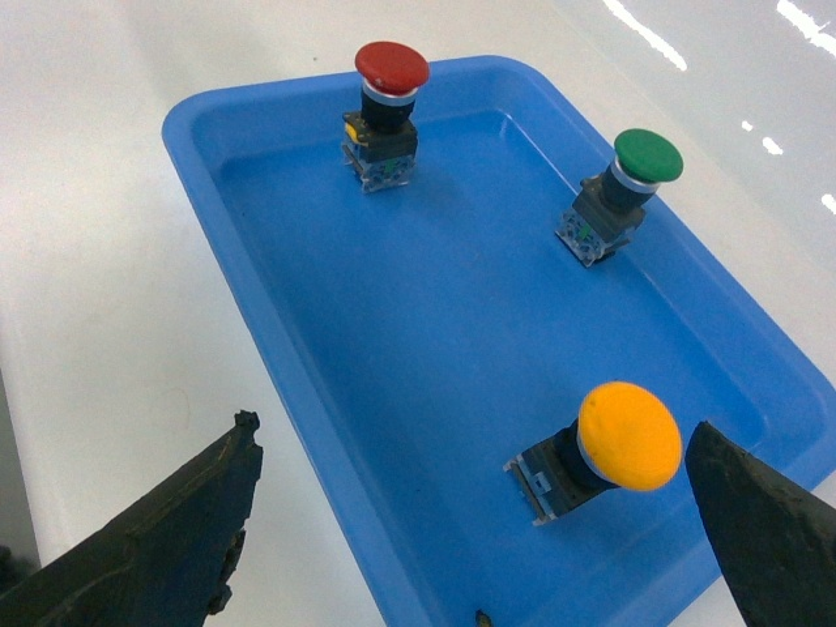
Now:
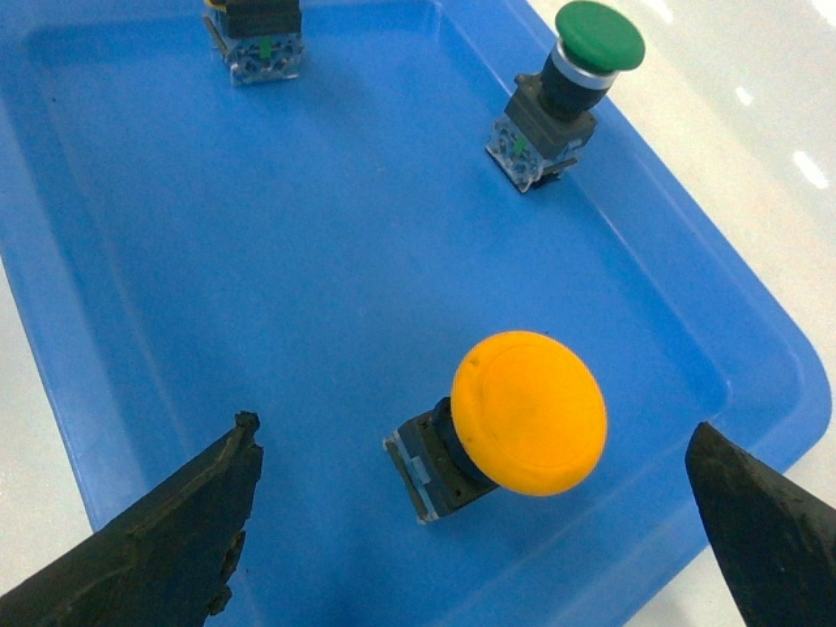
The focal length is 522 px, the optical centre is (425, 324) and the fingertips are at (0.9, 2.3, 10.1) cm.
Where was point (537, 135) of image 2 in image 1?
[600, 225]
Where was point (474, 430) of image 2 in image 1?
[597, 447]
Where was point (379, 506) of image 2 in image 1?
[504, 511]
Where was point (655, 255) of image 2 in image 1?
[696, 314]
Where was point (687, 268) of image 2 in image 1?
[723, 324]
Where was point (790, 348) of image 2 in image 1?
[814, 387]
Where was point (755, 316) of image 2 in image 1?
[783, 362]
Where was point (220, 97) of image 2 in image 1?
[354, 202]
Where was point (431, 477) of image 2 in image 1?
[552, 486]
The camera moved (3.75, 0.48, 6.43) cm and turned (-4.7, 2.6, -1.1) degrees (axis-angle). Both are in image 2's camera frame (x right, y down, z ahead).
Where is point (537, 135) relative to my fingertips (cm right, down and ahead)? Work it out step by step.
Match in image 1: (600, 225)
Lens distortion: small
Corrected for the turn = (600, 225) rotated by (4.7, -2.6, 1.1) degrees = (579, 185)
Parallax in y = 185 - 135 = 50 px
Pixels from centre = 185 - 324 = -139 px
Depth = (focal length * move down - pixels from centre * move ahead) / parallax = (522 * 0.48 - (-139) * 6.43) / 50 = (250.56 - (-893.77)) / 50 = 1144.33 / 50 = 22.9 cm
Right of the camera = (x - centre x) * depth / focal length = (537 - 425) * 22.9 / 522 = 4.9 cm
Down from the camera = (y - centre y) * depth / focal length = (135 - 324) * 22.9 / 522 = -8.3 cm
Offset = (right, down, depth) - fingertips = (4.9, -8.3, 22.9) - (0.9, 2.3, 10.1) = (4.0, -10.6, 12.8) cm
Would closing now pinch that exact spot? no
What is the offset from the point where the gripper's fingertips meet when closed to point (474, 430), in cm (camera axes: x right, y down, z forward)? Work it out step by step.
Match in image 1: (597, 447)
Lens distortion: small
Corrected for the turn = (597, 447) rotated by (4.7, -2.6, 1.1) degrees = (567, 404)
Parallax in x = 567 - 474 = 93 px
Pixels from centre = 567 - 425 = 142 px
Depth = (focal length * move right - pixels from centre * move ahead) / parallax = (522 * 3.75 - 142 * 6.43) / 93 = (1957.5 - 913.06) / 93 = 1044.44 / 93 = 11.2 cm
Right of the camera = (x - centre x) * depth / focal length = (474 - 425) * 11.2 / 522 = 1.1 cm
Down from the camera = (y - centre y) * depth / focal length = (430 - 324) * 11.2 / 522 = 2.3 cm
Offset = (right, down, depth) - fingertips = (1.1, 2.3, 11.2) - (0.9, 2.3, 10.1) = (0.2, 0.0, 1.1) cm
Would closing now pinch that exact spot? maybe
